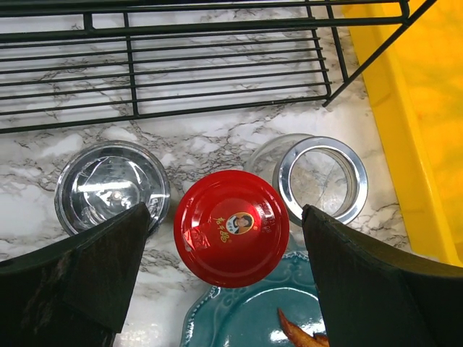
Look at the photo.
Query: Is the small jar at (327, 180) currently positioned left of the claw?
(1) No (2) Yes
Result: (1) No
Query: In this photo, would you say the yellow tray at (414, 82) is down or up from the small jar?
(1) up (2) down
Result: (1) up
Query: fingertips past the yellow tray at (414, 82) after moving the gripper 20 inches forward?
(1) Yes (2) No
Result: (1) Yes
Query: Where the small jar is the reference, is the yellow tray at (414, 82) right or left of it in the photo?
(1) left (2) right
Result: (2) right
